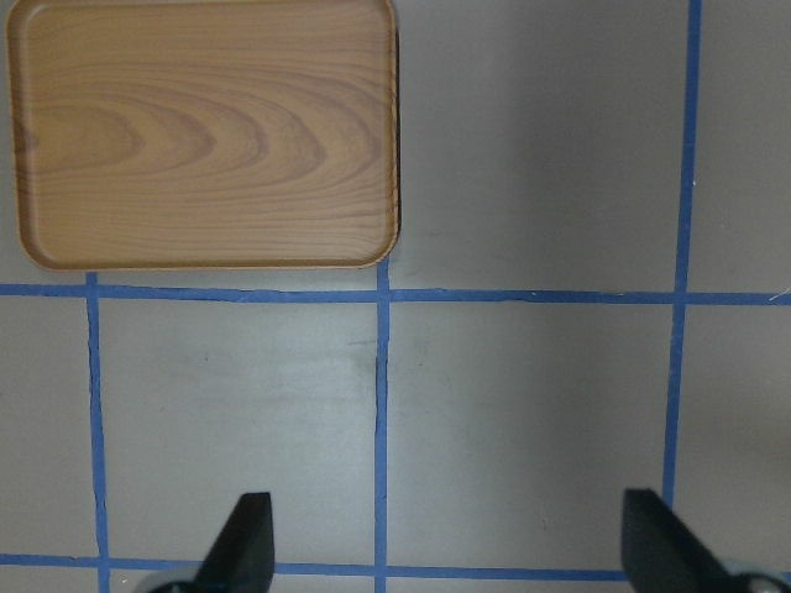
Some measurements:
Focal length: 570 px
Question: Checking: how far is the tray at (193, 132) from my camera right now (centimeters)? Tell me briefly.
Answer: Close to 46.0 centimeters.

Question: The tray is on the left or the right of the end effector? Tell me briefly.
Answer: Left, as far as I can tell.

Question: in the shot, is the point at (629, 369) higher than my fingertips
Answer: Yes.

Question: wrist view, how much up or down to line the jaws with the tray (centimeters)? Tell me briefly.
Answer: Roughly 15.8 centimeters up.

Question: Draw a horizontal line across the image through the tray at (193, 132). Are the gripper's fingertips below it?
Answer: Yes.

